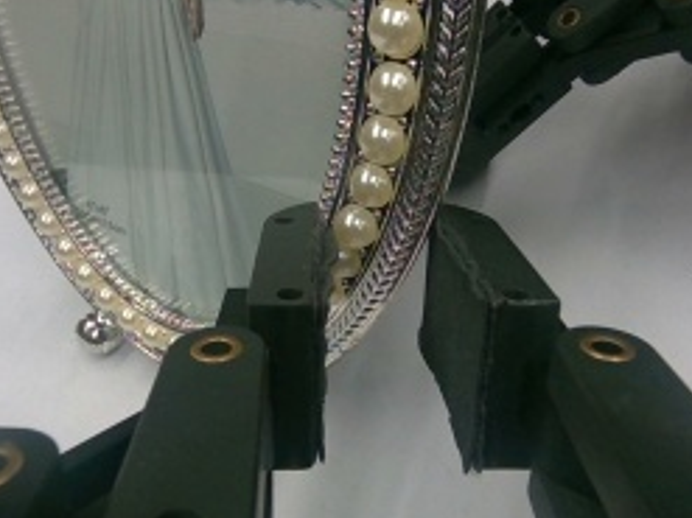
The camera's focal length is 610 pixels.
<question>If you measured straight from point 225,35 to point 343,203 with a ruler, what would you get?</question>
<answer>roughly 0.039 meters</answer>
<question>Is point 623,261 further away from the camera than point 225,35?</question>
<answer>yep</answer>
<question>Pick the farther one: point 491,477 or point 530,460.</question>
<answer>point 491,477</answer>
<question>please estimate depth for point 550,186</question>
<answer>roughly 0.186 meters</answer>
